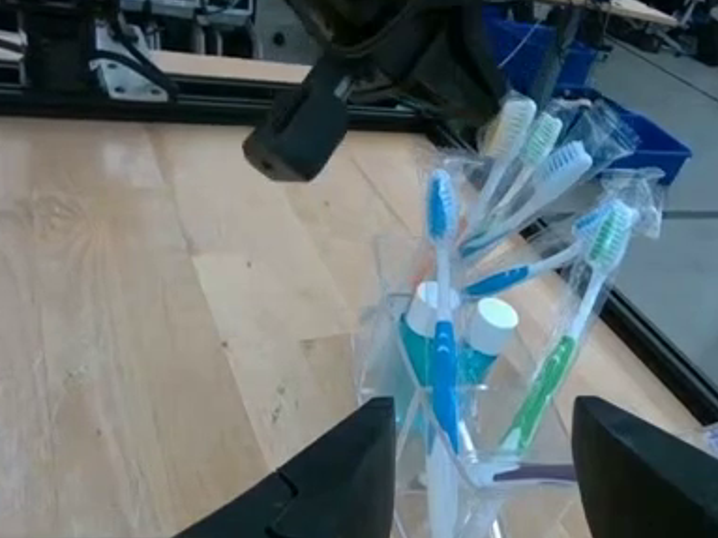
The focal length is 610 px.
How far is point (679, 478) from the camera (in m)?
0.072
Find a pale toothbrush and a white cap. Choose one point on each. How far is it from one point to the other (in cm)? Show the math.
Pale toothbrush: at (612, 239), depth ≈ 27.3 cm
White cap: at (493, 321), depth ≈ 29.8 cm
Difference in the image plane ≈ 6.3 cm
Depth difference = 29.8 - 27.3 = 2.5 cm
Straight-line distance = √(difference in the image plane² + depth difference²) = √(6.3² + 2.5²) = 6.8 cm
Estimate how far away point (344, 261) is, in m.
0.472
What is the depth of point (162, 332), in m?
0.366
